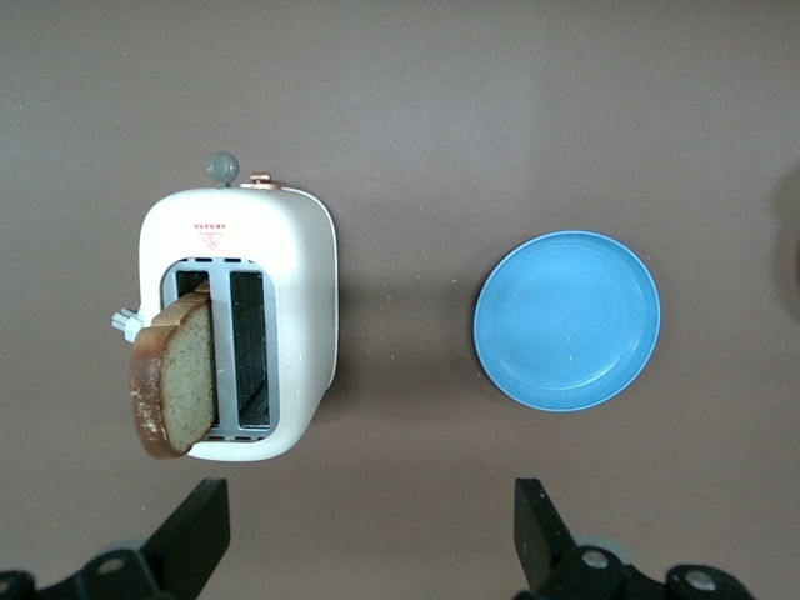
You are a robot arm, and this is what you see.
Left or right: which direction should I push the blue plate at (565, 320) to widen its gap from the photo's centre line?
right
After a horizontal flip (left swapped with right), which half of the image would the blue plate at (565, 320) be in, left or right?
left
